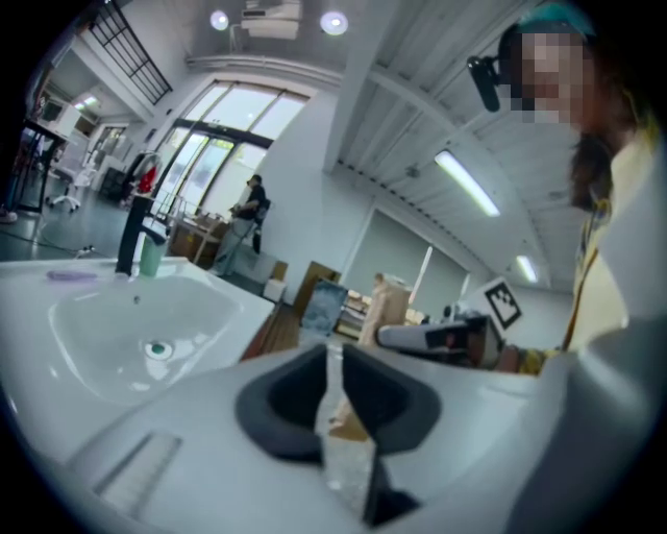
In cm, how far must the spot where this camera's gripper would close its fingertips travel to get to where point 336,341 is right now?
234.5

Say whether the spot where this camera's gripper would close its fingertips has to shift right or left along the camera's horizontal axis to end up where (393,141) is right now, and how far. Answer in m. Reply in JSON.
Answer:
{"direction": "right", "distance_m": 0.777}

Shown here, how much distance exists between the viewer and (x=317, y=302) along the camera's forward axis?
7.312 feet

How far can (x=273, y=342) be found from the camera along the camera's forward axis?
1.331 metres

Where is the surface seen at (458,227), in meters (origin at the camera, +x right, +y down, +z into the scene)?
(2.725, -0.867, 2.923)

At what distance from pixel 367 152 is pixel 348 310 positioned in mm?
2802

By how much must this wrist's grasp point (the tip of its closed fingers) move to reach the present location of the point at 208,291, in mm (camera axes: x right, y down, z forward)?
(-378, 19, 273)

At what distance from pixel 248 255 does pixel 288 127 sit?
2.668 metres

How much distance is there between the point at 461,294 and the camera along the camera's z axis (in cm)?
369.5

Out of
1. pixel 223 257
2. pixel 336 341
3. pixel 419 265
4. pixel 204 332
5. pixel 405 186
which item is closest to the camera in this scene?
pixel 204 332

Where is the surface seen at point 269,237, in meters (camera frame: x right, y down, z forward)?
(-1.160, -0.518, 2.605)

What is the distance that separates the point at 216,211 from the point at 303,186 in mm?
1844

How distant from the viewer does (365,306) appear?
3.130m

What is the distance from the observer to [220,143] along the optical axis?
249.0cm

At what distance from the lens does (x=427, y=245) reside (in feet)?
11.008

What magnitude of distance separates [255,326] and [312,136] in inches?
141.39

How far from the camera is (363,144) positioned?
202.6 cm

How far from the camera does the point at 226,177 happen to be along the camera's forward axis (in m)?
2.608

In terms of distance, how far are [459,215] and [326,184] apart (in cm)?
265.5

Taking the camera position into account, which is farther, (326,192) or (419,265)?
(419,265)

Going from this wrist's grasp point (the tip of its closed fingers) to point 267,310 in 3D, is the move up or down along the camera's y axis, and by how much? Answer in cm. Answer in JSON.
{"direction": "down", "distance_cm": 8.8}

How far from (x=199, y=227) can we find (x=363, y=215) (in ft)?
8.951

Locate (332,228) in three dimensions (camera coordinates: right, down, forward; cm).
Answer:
(-4.8, -70.1, 285.0)

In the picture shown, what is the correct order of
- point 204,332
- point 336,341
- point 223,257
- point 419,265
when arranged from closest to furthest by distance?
1. point 204,332
2. point 223,257
3. point 336,341
4. point 419,265

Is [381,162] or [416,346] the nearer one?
[416,346]

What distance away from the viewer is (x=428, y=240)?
10.743 ft

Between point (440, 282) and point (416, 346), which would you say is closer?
point (416, 346)
